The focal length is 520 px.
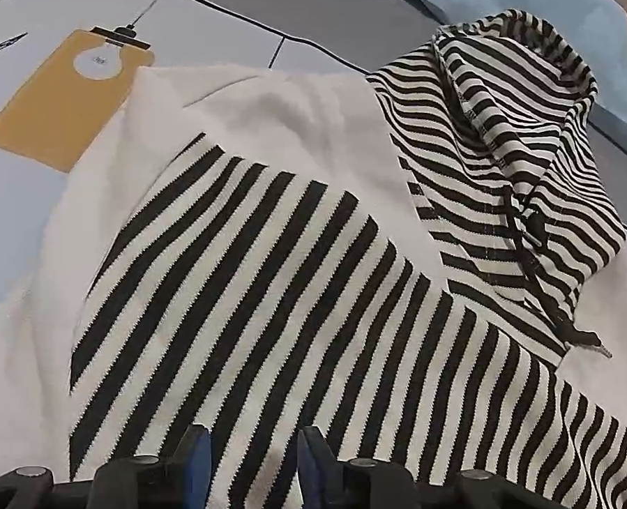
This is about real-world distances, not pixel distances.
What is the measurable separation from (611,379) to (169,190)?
1.085 feet

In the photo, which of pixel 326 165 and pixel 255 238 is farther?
pixel 326 165

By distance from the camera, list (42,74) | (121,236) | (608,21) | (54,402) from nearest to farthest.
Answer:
(54,402), (121,236), (42,74), (608,21)

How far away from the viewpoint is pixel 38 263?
209 mm

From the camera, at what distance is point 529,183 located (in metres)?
0.364

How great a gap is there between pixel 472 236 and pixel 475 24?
0.986 ft

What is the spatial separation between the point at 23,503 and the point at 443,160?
333 millimetres

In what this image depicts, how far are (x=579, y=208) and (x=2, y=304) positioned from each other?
0.403m

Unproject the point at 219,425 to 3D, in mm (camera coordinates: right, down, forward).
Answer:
(-38, 70, 201)

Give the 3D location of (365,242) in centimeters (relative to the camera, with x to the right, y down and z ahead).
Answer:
(2.8, -0.6, 28.0)

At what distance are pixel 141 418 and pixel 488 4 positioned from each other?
558 millimetres

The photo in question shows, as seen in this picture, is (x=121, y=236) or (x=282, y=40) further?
(x=282, y=40)

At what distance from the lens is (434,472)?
0.231m

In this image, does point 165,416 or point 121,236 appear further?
point 121,236

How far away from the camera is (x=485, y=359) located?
27.5 cm

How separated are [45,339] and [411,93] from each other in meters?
0.318

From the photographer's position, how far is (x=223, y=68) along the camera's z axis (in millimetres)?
326

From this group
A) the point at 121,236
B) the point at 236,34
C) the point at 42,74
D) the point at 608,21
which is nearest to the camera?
the point at 121,236

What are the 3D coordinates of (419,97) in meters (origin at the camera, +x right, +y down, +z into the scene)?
(0.084, -0.124, 0.390)

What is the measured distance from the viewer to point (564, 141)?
17.25 inches

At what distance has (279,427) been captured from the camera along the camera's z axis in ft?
0.696

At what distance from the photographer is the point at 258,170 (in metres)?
0.275

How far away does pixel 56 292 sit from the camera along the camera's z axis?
20.1 cm
